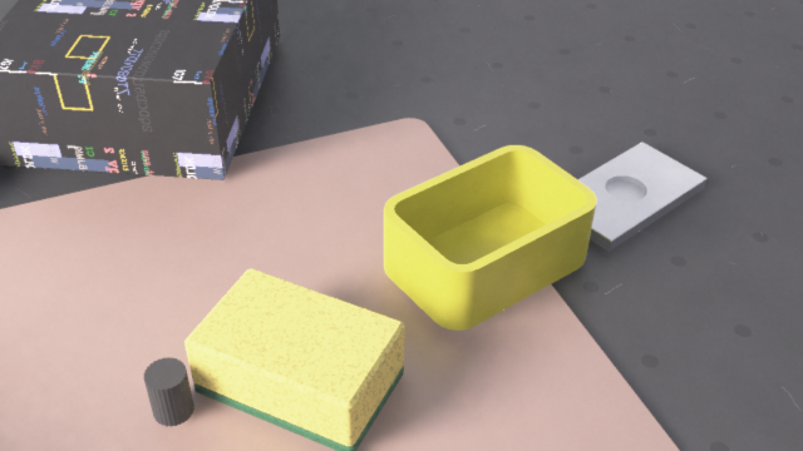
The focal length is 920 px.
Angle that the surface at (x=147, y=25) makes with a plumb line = 90 degrees
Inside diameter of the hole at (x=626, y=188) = 2.5 cm
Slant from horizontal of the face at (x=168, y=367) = 0 degrees
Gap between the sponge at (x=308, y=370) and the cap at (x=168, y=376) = 0.4 cm
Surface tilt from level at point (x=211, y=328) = 0 degrees
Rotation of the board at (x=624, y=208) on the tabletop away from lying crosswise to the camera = 41 degrees
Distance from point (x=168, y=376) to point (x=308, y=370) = 6.5 cm
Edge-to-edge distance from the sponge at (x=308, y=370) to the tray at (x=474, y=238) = 3.7 cm
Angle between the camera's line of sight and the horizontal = 41 degrees
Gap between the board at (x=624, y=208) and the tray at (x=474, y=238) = 0.9 cm
